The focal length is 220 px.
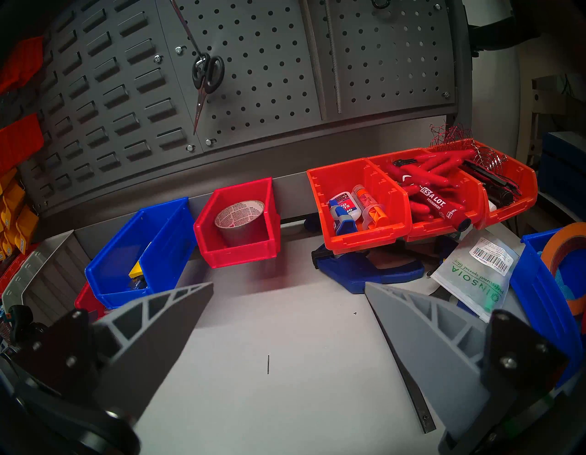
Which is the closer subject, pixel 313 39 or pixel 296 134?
pixel 313 39

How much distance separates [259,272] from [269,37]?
0.392 metres

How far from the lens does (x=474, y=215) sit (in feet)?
0.799

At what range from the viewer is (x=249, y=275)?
424 mm

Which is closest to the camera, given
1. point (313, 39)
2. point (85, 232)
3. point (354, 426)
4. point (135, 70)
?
point (354, 426)

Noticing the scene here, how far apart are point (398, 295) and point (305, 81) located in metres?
0.352

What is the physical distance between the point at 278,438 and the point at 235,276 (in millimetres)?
282

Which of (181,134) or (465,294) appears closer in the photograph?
(465,294)

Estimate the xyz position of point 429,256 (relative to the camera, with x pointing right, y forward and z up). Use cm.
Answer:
(23.0, 34.4, -5.1)

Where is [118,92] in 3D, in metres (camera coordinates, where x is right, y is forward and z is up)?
(-0.288, 0.319, 0.224)

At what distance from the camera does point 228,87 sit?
33.1 cm

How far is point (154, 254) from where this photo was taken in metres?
0.280

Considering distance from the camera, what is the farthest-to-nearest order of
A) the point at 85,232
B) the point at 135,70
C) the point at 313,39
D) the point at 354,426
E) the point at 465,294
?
1. the point at 85,232
2. the point at 135,70
3. the point at 313,39
4. the point at 465,294
5. the point at 354,426

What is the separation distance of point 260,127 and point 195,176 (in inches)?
9.10

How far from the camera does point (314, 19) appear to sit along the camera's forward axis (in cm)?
28.0

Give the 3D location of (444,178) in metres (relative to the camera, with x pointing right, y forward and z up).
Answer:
(0.190, 0.252, 0.057)

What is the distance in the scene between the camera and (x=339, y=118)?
0.359 m

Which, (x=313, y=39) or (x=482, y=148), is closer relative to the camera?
(x=313, y=39)

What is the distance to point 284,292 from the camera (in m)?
0.371

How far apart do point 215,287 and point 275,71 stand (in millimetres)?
385

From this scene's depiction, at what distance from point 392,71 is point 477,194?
232mm

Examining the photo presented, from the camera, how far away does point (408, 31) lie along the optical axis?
11.28 inches

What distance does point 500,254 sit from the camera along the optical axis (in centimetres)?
26.5
